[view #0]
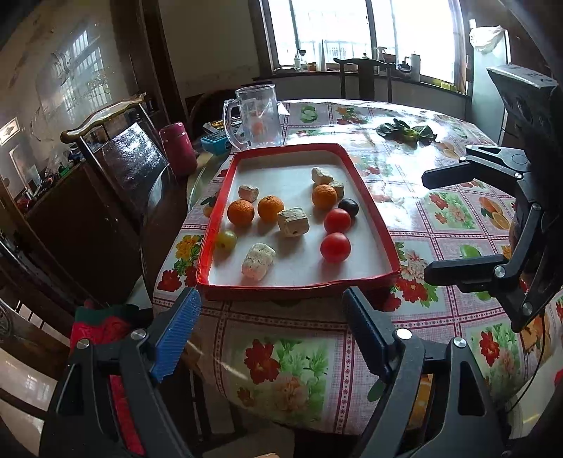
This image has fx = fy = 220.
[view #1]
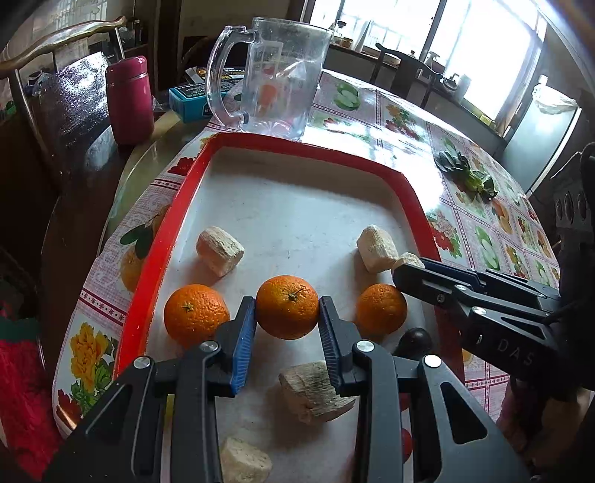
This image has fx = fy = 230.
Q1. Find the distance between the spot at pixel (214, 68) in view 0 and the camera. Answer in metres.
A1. about 1.379 m

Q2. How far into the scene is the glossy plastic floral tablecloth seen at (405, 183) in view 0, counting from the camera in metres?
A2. about 0.318 m

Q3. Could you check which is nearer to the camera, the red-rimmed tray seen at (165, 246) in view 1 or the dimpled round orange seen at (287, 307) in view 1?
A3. the dimpled round orange

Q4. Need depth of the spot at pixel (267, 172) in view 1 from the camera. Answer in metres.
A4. about 0.212 m

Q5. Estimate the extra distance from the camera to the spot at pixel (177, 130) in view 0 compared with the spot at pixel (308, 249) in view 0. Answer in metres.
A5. about 0.197 m

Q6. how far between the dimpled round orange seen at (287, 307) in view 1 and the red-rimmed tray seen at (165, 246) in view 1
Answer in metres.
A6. about 0.084 m

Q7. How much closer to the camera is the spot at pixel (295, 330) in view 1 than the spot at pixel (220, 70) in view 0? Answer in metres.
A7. 1.288 m

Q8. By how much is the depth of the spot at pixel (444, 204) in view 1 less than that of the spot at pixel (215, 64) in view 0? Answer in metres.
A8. 1.090 m

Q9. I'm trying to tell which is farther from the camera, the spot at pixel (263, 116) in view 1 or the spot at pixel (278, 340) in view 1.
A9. the spot at pixel (263, 116) in view 1

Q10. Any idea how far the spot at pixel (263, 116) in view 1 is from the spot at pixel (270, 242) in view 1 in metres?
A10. about 0.140 m

